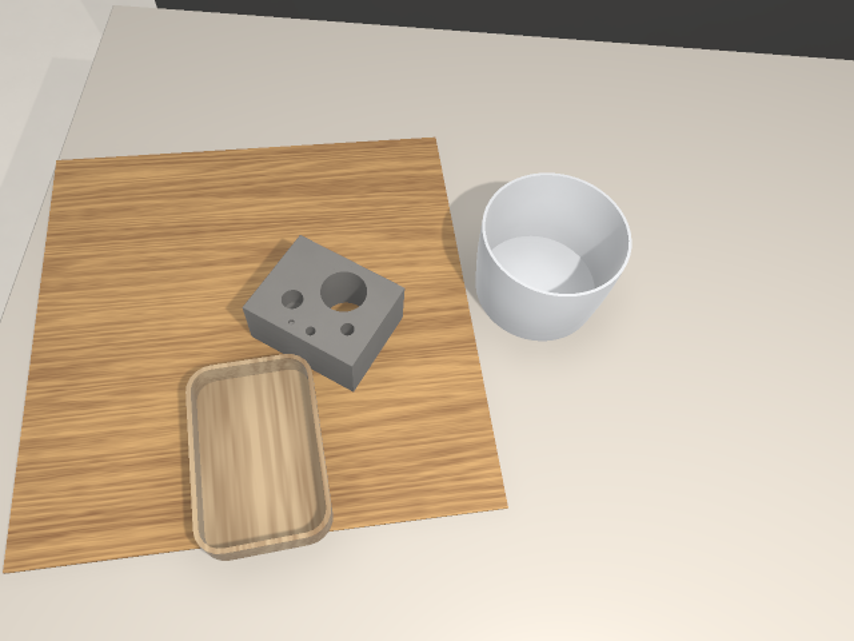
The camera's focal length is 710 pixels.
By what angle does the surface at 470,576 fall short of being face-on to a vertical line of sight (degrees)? 0
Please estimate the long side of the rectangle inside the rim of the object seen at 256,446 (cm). 13.3
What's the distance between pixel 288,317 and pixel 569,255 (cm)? 25.7
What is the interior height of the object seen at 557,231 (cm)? 7.8
